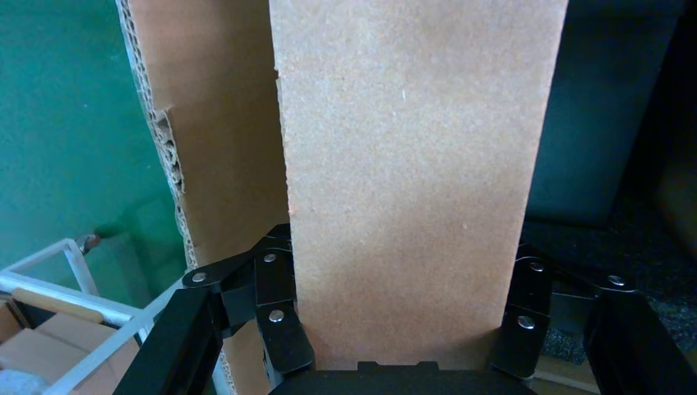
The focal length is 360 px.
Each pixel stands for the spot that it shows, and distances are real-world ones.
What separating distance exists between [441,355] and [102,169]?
139.9 centimetres

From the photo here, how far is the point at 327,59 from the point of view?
0.08 meters

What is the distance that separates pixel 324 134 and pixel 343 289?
41 millimetres

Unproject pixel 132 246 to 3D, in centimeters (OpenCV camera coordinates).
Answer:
(-83.4, 17.2, 136.7)

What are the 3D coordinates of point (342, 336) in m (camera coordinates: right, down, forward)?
(-0.002, 0.038, 0.100)

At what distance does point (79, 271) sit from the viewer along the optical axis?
1.30 metres

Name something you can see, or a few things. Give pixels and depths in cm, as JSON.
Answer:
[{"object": "small box", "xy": [410, 181], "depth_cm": 8.3}]

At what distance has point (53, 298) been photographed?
103.4 cm

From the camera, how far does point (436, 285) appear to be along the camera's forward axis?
0.09 m

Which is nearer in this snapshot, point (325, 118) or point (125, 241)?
point (325, 118)

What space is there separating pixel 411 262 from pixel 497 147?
0.03 m

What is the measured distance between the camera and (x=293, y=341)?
0.285 feet

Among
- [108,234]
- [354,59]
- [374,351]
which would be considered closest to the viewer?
[354,59]

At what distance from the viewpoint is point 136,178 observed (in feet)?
4.01

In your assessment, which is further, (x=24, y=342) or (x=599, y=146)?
(x=24, y=342)

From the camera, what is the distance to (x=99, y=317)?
3.272 feet

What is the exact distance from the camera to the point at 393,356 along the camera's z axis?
0.332ft
